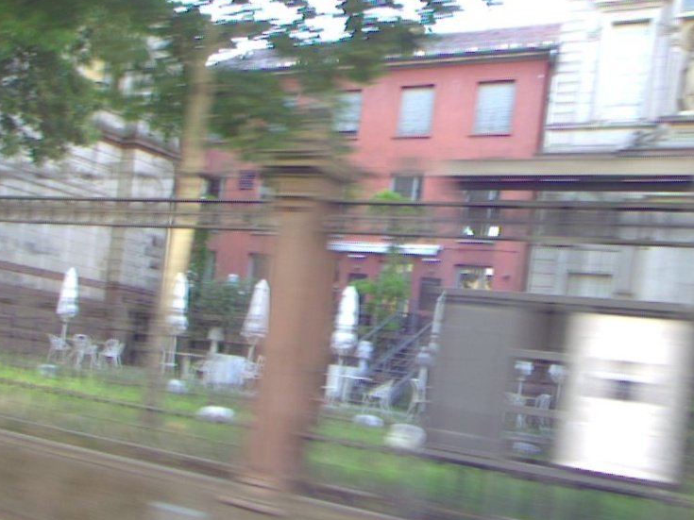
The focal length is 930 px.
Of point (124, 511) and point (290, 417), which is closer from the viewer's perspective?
point (290, 417)

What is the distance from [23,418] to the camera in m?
6.84

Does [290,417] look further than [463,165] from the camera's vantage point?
Yes

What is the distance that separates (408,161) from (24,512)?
3.53 metres

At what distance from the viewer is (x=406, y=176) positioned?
17.1 feet

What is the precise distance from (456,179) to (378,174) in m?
0.65

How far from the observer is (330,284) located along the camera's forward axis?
5.58 meters

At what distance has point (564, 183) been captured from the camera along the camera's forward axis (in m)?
4.46

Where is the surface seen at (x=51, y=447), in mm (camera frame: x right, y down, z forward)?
(-2029, 1247, 6417)

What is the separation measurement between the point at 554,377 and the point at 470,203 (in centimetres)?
98

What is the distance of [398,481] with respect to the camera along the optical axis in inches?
222

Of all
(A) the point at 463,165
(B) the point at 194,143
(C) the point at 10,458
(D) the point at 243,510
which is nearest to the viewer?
(A) the point at 463,165

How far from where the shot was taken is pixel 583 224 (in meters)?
4.48

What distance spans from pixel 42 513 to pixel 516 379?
3.57m

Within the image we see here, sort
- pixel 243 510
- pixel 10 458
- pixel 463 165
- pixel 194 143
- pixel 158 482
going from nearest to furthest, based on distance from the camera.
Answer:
pixel 463 165 → pixel 243 510 → pixel 158 482 → pixel 10 458 → pixel 194 143

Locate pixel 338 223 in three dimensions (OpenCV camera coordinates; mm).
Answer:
(-46, -193, 5483)

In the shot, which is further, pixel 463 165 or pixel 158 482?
pixel 158 482

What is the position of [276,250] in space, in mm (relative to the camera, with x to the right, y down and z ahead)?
(-408, -41, 5512)

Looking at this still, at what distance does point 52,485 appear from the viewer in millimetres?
6263

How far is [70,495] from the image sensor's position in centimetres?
616

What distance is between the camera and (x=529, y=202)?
4.77 meters

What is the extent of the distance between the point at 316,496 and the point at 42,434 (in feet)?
8.58

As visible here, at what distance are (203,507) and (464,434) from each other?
184cm
